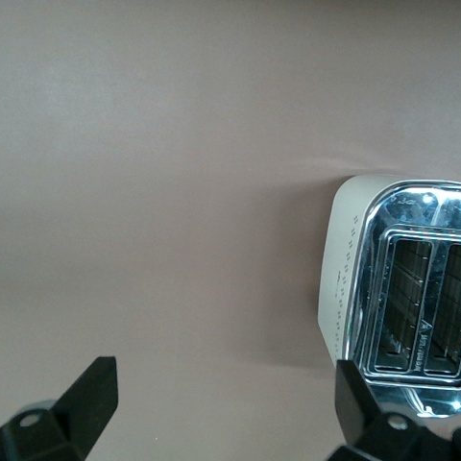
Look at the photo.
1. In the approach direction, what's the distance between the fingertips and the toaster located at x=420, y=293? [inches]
7.9 inches
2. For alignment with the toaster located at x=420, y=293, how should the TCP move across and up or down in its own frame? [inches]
Right: 7.0 inches; down: 1.0 inches
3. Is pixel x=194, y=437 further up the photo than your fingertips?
No
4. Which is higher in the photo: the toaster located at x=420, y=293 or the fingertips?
The toaster located at x=420, y=293
